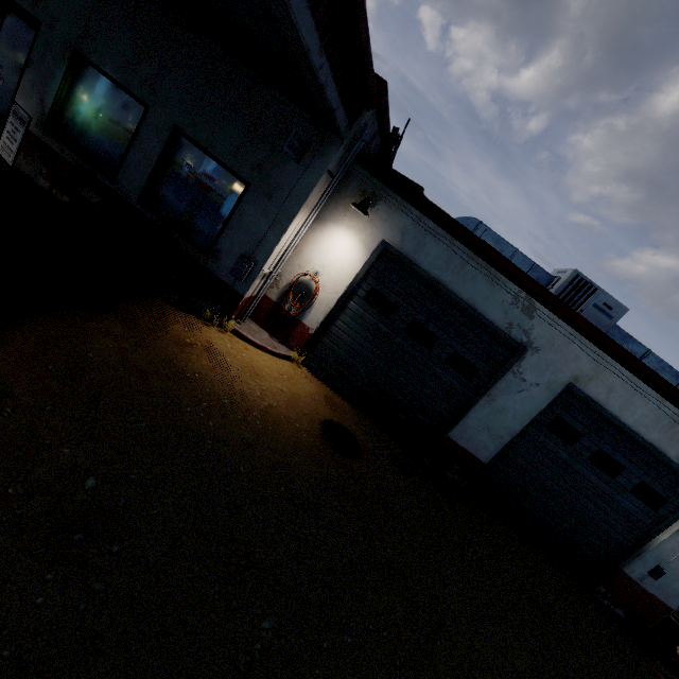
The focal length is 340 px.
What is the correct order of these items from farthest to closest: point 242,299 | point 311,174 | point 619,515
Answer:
point 619,515, point 242,299, point 311,174

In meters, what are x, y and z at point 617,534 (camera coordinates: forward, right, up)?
(7.21, 5.92, -4.14)

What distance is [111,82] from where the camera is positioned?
6.12 metres

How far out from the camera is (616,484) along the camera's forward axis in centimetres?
702

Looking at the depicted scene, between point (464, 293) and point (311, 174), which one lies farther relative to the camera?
point (464, 293)

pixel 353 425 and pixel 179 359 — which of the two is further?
pixel 353 425

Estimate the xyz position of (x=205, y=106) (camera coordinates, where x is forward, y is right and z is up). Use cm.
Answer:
(593, -234, 406)

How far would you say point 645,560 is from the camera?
23.1 feet

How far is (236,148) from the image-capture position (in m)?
5.97

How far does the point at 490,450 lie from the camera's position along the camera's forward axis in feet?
23.5

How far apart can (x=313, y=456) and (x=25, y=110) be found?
845cm

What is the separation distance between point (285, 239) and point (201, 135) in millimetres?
2305

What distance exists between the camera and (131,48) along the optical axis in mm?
5953

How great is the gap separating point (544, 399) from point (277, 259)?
6.00m

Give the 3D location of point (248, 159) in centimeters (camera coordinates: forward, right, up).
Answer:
(598, -160, 317)

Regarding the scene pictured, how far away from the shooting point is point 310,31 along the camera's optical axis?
3.20m

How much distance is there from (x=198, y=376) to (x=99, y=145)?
5.13 metres

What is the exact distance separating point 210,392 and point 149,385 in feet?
2.80

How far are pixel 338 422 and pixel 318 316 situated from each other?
2240 mm

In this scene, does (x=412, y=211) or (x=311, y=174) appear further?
(x=412, y=211)

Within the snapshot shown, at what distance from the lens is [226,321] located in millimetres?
6613

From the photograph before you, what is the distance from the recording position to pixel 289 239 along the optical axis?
256 inches

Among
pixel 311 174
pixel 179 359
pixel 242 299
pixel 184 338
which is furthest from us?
pixel 242 299
